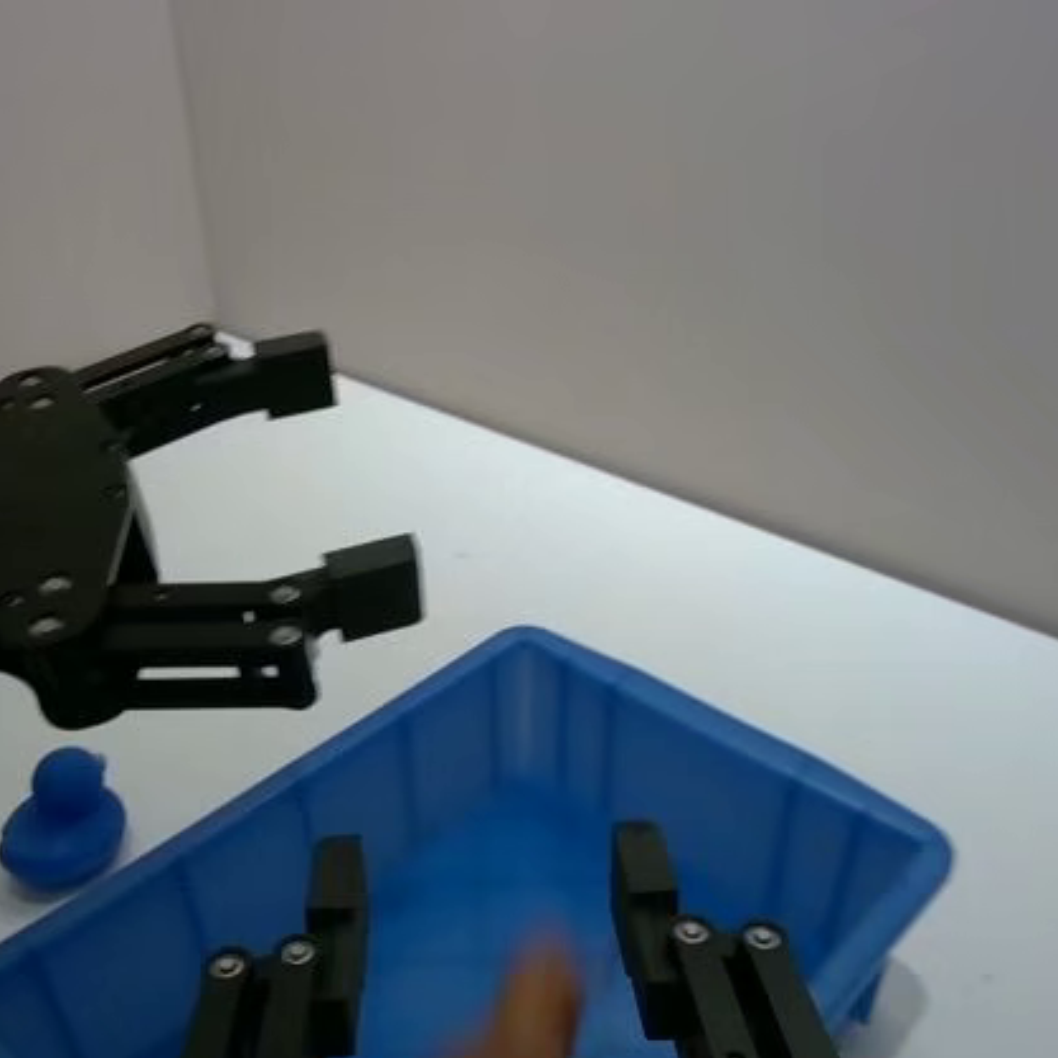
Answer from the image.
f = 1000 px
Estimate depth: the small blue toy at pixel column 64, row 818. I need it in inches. 15.1
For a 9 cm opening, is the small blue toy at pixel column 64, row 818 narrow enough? Yes
